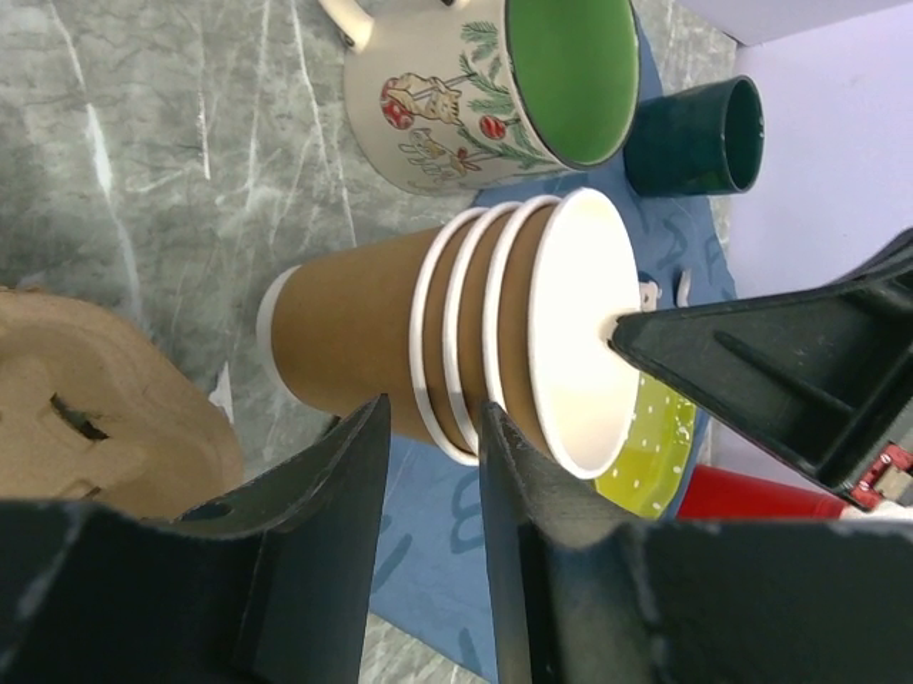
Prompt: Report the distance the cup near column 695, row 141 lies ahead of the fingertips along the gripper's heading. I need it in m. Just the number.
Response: 0.311

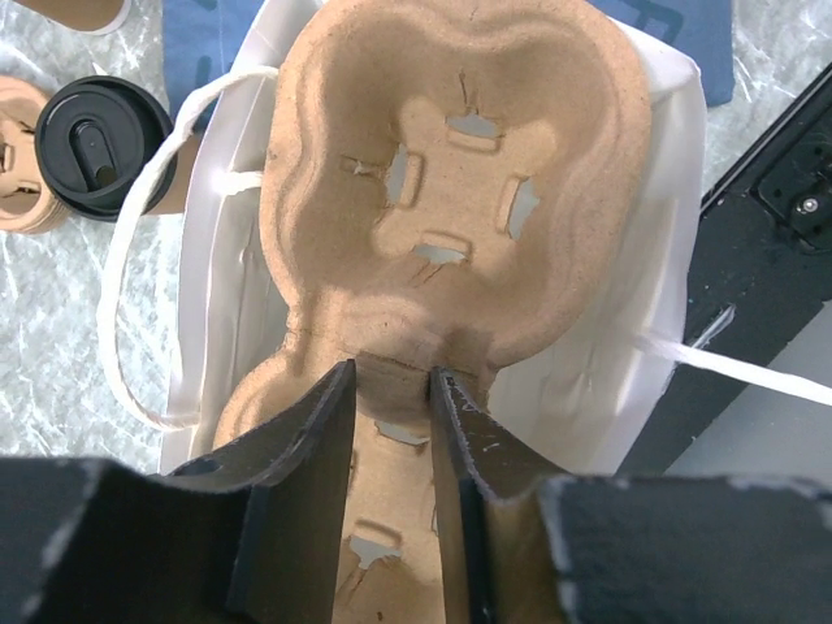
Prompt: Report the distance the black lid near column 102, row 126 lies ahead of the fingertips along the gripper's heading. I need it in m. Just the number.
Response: 0.198

